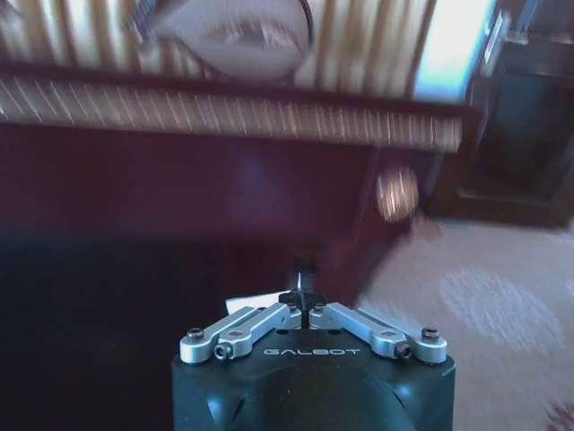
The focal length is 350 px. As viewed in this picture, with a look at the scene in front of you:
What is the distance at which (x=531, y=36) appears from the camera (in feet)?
4.75

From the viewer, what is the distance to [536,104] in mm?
1594

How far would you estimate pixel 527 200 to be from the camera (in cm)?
184.0

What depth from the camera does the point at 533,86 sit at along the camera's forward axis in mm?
1554

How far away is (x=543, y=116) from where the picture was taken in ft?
5.32

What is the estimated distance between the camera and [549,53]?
1474mm

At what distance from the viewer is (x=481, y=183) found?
1.79m

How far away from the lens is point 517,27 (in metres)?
1.43
